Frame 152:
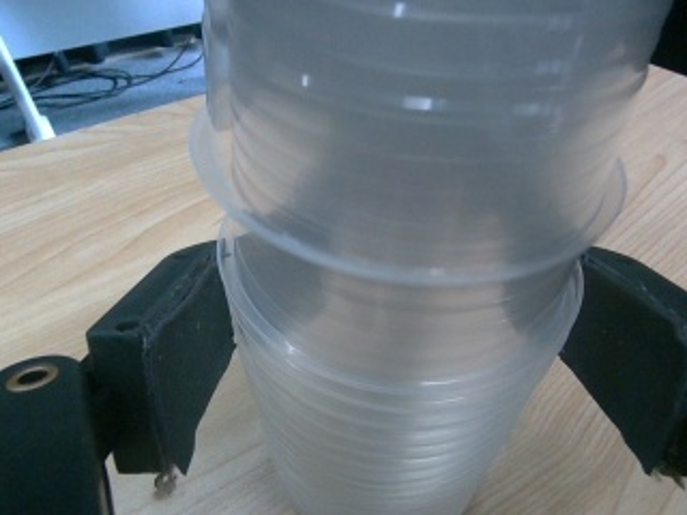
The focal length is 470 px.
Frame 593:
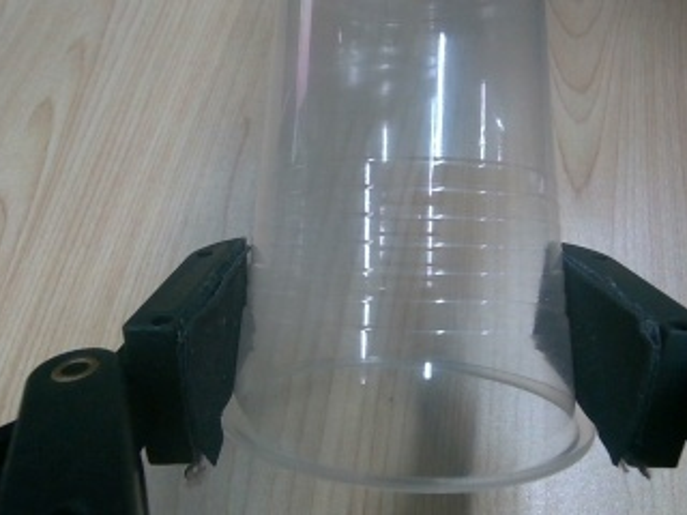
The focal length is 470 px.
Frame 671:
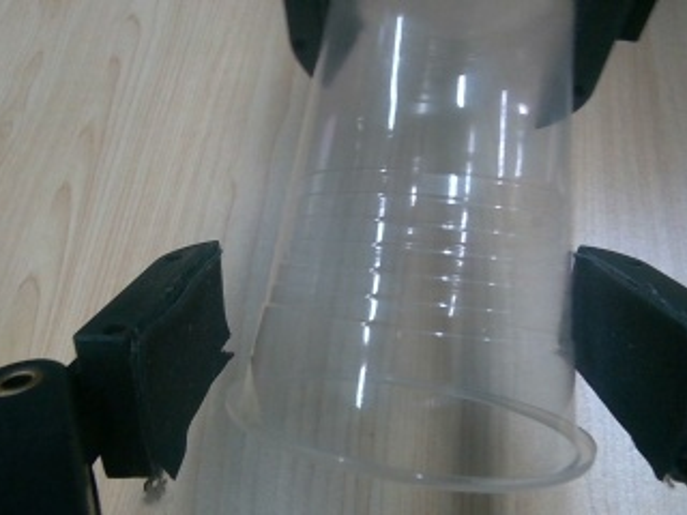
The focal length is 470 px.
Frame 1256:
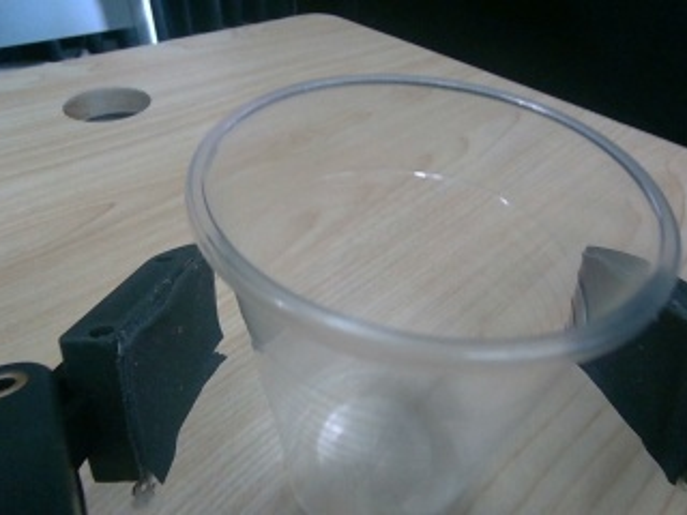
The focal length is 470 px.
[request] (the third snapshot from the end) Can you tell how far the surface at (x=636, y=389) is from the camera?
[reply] 7.1cm.
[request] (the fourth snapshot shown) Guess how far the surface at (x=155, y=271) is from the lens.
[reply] 8.3cm.
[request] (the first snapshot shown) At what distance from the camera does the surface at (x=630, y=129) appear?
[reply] 31.8cm.
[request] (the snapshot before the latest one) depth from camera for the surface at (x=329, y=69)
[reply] 10.9cm.
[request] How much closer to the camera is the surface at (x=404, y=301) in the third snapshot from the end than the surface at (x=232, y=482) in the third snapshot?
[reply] 7.6cm.
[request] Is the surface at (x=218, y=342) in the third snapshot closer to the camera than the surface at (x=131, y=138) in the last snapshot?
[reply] Yes.
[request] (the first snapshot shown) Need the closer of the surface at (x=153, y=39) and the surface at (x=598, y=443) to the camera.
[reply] The surface at (x=598, y=443).
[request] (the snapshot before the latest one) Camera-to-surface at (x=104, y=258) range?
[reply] 21.2cm.
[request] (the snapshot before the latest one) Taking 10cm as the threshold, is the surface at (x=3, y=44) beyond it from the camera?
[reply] Yes.
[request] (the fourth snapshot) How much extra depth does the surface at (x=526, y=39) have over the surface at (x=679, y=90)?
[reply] 19.6cm.
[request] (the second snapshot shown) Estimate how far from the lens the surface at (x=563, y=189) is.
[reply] 16.5cm.
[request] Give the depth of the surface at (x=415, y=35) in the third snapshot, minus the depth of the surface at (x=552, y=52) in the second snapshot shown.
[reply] -8.8cm.
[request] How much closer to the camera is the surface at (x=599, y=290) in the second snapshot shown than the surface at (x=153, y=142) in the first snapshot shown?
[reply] 22.3cm.
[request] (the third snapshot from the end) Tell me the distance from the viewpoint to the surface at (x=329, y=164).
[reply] 8.9cm.
